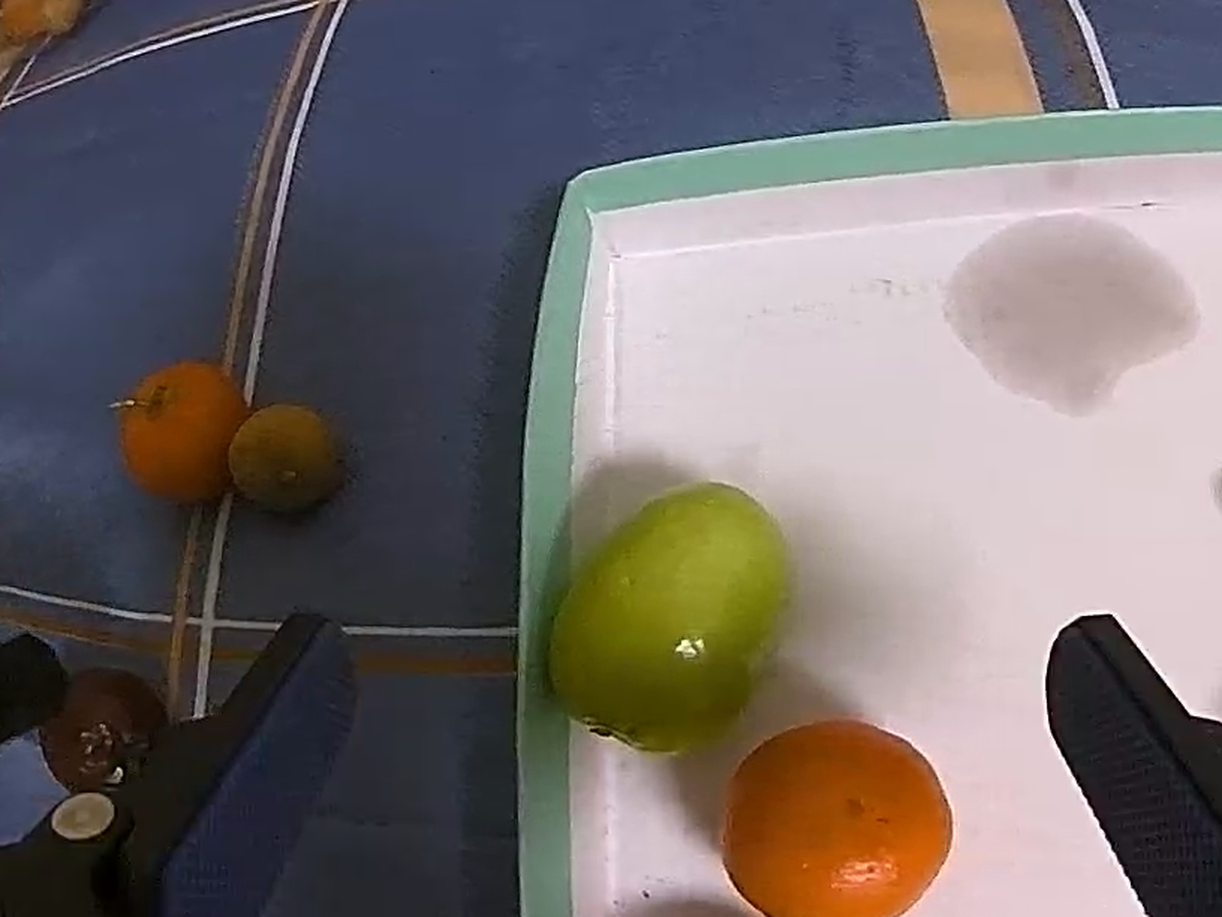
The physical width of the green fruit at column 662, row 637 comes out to 35 mm.
